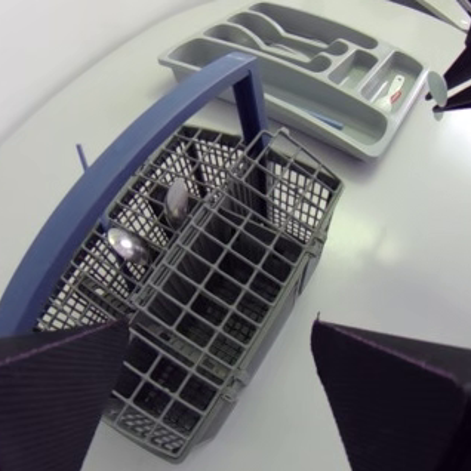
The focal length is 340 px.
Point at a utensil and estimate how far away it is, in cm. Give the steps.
Location: (128, 245)
Opposite edges: (107, 235), (149, 258)
Apparent size = sqrt((149 - 107)^2 + (258 - 235)^2) = 48 px
Real size: about 3.0 cm
Depth = focal length * real size / apparent size = 340 * 3.0 / 48 = 21.2 cm
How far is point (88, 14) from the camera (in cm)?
52.7
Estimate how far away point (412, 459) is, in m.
0.05
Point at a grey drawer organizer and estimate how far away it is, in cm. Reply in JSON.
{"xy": [335, 73], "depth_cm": 42.1}
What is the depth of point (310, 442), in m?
0.25
